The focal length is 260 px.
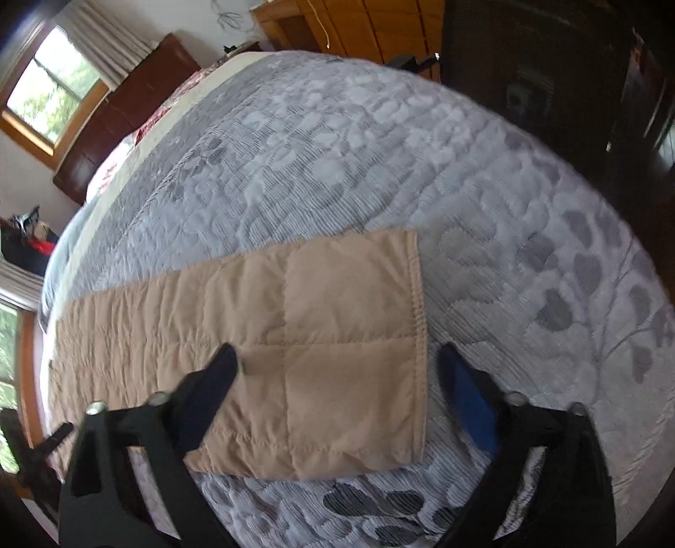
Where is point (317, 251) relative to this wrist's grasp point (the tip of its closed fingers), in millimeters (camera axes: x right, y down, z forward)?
(-12, -50, 4)

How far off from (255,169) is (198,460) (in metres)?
0.204

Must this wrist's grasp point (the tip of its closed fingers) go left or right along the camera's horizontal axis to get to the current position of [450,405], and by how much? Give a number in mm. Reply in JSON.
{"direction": "right", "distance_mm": 45}

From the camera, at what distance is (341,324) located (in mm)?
118

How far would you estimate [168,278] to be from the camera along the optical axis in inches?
6.70

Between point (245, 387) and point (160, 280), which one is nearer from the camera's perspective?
point (245, 387)

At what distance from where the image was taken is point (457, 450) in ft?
0.278

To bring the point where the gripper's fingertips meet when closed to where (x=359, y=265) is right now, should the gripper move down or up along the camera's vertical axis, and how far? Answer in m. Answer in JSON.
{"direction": "up", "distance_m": 0.042}

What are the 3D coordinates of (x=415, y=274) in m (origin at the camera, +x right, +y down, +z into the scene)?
(0.035, -0.002, 0.114)

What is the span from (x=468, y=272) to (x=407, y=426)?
0.073 m

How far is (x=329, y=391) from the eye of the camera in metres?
0.110

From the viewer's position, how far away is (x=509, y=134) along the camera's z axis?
0.383 ft

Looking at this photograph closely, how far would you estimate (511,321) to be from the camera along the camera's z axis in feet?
0.308

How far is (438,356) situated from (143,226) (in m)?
0.287

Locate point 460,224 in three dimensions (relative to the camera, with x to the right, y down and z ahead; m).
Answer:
(0.058, -0.026, 0.113)

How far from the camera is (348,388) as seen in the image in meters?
0.108

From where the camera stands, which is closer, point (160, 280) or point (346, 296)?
point (346, 296)

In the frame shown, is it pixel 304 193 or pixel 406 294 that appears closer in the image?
pixel 406 294

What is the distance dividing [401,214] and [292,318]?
0.247 ft

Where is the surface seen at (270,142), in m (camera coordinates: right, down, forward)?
(-0.053, -0.104, 0.174)

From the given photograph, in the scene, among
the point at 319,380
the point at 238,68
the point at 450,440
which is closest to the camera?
the point at 450,440

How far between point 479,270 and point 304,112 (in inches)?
6.69

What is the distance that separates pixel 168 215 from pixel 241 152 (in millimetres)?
91

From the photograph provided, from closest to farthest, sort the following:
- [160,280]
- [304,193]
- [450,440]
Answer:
[450,440] → [304,193] → [160,280]

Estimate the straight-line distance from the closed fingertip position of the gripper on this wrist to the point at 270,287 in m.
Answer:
0.050

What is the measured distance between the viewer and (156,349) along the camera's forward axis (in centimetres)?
15.6

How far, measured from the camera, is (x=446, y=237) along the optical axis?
0.114m
